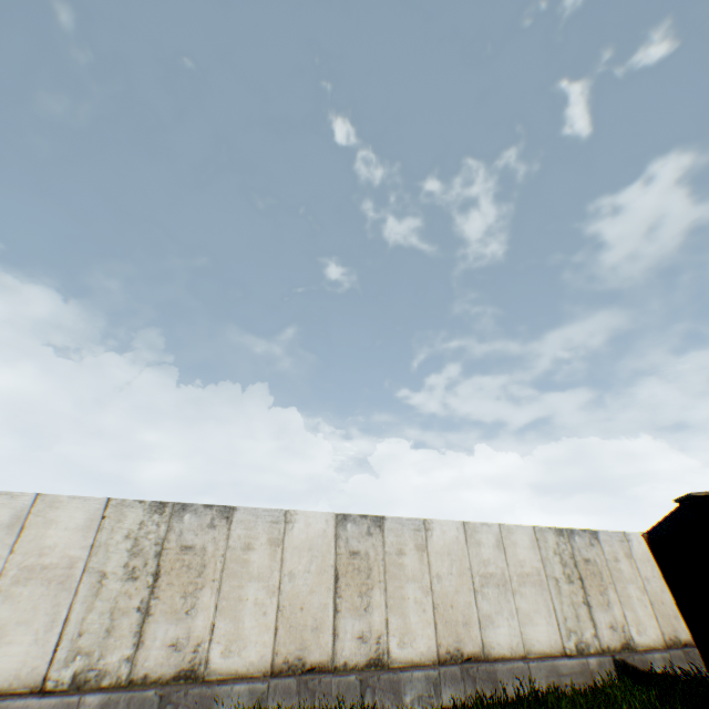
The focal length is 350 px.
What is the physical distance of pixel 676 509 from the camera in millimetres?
7469

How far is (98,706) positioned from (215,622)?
1936mm

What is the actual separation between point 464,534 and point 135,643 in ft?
25.1

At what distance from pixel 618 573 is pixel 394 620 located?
7563 mm

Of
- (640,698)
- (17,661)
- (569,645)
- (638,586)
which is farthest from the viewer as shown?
(638,586)

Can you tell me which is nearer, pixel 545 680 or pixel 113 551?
pixel 113 551

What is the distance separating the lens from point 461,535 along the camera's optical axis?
31.3 ft

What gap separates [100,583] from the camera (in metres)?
6.61

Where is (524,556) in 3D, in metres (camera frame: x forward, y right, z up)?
(9.88, 4.74, -5.63)

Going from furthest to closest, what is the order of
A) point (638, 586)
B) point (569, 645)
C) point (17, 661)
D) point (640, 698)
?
point (638, 586)
point (569, 645)
point (640, 698)
point (17, 661)

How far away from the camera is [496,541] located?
9828 mm

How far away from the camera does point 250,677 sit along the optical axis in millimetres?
6660

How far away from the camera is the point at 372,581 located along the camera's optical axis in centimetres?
823

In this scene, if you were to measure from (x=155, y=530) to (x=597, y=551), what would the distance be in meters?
12.3

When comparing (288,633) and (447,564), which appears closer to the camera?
(288,633)

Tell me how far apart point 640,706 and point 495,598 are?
2.97 metres

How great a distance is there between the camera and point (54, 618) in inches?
243

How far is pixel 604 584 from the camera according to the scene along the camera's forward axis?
1030cm

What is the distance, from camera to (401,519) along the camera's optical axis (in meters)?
9.22

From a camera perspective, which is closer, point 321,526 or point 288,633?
point 288,633

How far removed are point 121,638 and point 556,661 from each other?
9.73 m

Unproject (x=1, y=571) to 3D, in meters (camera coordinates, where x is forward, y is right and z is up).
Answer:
(6.25, -6.22, -3.82)

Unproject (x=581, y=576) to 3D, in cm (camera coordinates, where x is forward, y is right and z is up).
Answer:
(1016, 650, -637)
